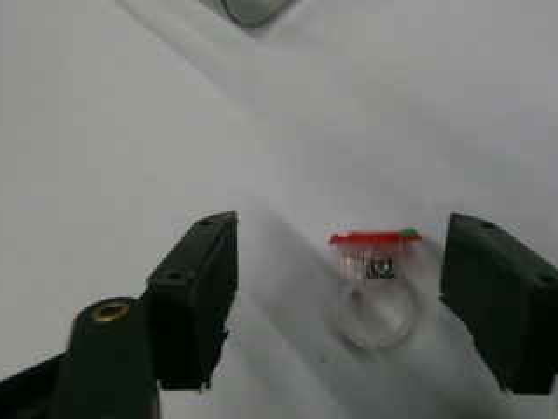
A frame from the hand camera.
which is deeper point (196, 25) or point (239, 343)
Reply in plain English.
Point (196, 25) is further away.
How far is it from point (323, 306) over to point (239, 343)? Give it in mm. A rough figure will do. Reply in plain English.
Estimated: 27 millimetres.
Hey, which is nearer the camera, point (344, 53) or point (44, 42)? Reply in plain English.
Point (344, 53).
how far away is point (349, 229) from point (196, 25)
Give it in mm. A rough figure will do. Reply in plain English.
My estimate is 117 millimetres.
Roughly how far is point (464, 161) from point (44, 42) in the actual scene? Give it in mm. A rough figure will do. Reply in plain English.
~201 millimetres
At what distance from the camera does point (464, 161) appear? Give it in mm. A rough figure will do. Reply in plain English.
It's 115 millimetres away.
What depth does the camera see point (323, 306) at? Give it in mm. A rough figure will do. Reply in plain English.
About 111 millimetres from the camera.
